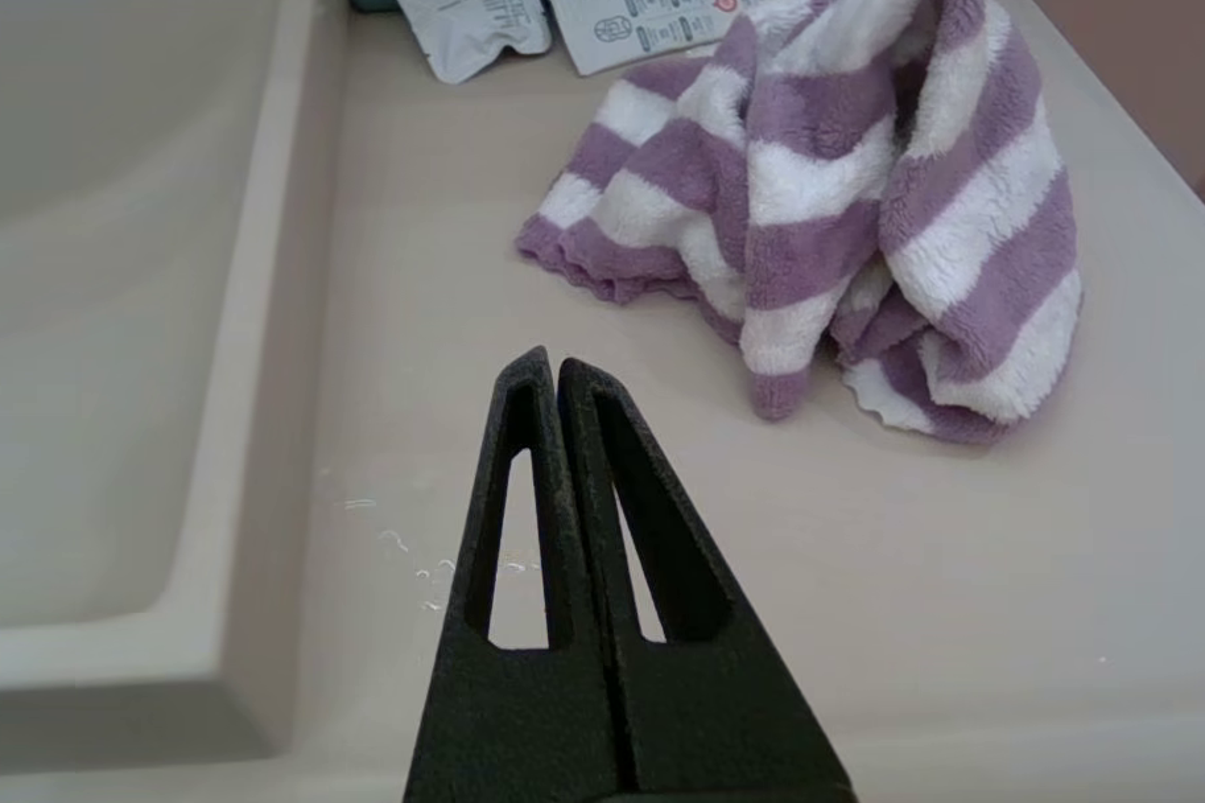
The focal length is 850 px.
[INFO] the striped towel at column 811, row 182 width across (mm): 176
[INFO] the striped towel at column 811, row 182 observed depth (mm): 264
